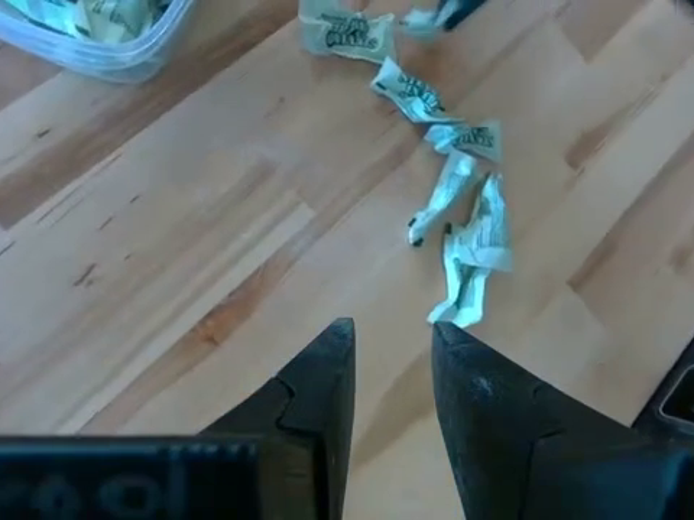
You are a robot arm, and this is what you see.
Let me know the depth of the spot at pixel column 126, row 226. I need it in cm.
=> Around 22.7 cm.
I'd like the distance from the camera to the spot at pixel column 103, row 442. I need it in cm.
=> Close to 3.6 cm.
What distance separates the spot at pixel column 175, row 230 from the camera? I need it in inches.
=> That's 9.1 in.
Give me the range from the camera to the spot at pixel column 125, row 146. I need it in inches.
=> That's 9.1 in.
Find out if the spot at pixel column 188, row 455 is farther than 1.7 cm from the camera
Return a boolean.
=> True
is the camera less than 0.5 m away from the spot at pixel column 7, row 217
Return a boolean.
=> True
